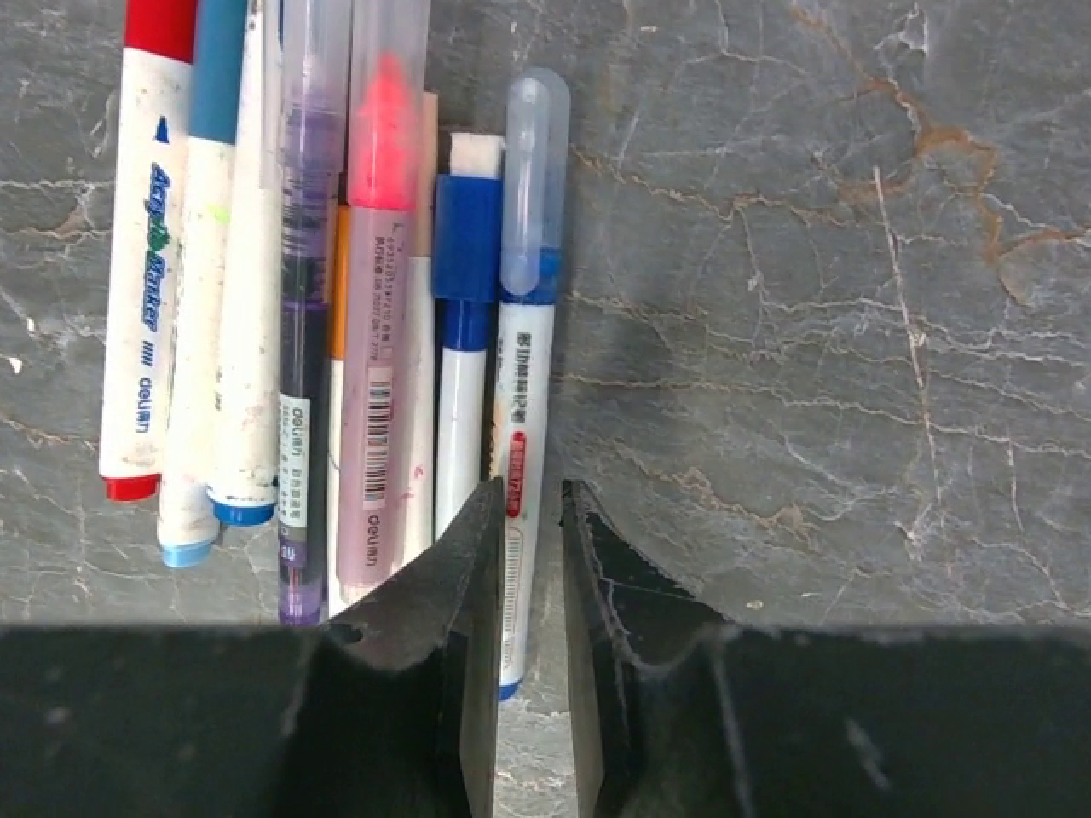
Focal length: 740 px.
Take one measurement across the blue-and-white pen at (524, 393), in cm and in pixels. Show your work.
True size: about 13.3 cm
Edge pixels: (511, 694), (540, 68)
Size in the image = sqrt((540 - 511)^2 + (694 - 68)^2) = 627 px
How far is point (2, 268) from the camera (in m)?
0.158
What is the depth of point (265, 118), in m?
0.131
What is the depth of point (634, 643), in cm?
7.2
